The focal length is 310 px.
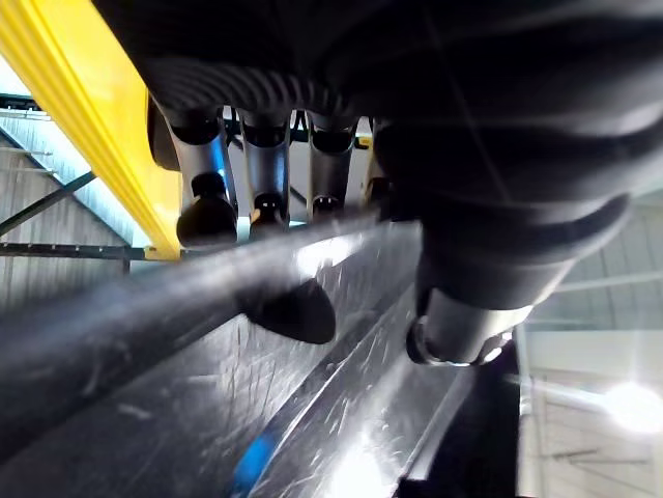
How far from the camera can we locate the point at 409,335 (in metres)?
0.120

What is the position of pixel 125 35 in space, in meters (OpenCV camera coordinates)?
(-0.045, -0.047, 0.065)

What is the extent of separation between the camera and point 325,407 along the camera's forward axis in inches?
5.07

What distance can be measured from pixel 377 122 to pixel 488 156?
0.074 ft

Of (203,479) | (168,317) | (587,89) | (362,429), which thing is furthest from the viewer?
(362,429)

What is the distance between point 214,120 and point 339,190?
55 millimetres

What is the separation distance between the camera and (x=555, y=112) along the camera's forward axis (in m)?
0.053

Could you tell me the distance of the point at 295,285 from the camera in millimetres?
95

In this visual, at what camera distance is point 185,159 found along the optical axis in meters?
0.125

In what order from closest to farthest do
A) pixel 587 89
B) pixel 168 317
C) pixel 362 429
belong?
1. pixel 587 89
2. pixel 168 317
3. pixel 362 429

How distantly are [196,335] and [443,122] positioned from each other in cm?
7.4

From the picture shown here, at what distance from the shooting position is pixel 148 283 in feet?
0.221

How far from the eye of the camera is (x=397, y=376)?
164mm

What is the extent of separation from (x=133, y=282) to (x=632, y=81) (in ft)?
0.318

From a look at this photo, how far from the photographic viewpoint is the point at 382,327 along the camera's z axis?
0.144 m

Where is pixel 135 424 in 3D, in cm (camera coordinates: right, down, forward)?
(-5.2, 4.2, 8.0)

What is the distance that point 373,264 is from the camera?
0.126 metres

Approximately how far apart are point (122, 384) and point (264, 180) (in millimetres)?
96

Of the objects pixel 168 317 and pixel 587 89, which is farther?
pixel 168 317

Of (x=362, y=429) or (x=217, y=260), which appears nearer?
(x=217, y=260)

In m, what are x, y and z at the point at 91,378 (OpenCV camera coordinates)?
(-0.051, 0.024, 0.064)

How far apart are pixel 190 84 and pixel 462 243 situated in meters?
0.074

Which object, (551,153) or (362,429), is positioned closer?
(551,153)
